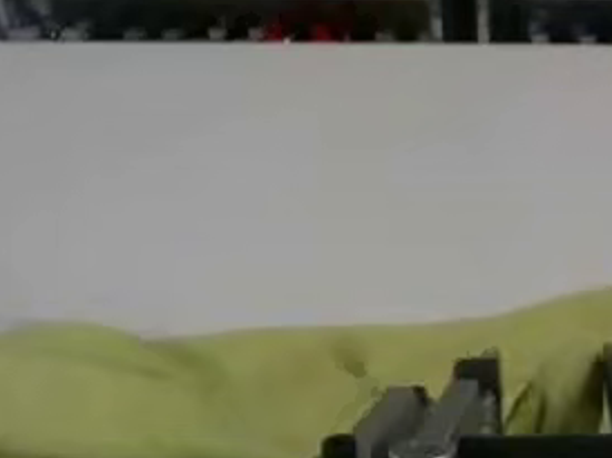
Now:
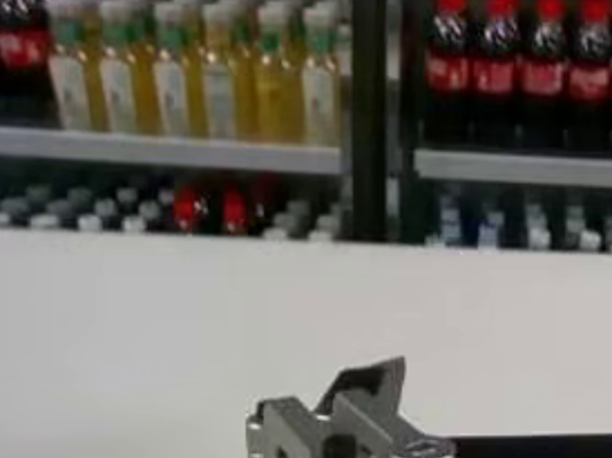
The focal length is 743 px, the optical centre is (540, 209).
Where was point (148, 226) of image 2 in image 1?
hidden
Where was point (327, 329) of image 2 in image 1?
[440, 121]
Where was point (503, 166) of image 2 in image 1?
out of view
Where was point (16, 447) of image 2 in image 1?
[156, 226]
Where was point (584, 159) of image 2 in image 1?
out of view
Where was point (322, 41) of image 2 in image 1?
out of view
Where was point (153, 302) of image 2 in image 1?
[264, 102]
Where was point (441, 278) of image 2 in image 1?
[550, 73]
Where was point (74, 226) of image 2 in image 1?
hidden
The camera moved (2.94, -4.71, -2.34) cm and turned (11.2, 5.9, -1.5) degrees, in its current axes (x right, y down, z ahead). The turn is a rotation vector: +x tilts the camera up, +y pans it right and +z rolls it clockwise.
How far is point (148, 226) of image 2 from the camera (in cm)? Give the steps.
In image 1: hidden, so can't triangulate
Depth ≈ 116.0 cm
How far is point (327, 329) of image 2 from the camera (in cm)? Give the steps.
In image 1: (440, 121)
Lens distortion: small
Without the rotation = (440, 121) rotated by (-11.2, -5.9, 1.5) degrees = (362, 263)
Disparity in y = 263 − 329 = -66 px
Pixels from centre = 263 − 209 = 54 px
Depth = (focal length × move down − pixels from centre × move ahead) ÷ disparity = (743 × (-4.71) − 54 × (-2.34)) ÷ (-66) = (-3499.53 − (-126.36)) ÷ (-66) = -3373.17 ÷ (-66) = 51.1 cm
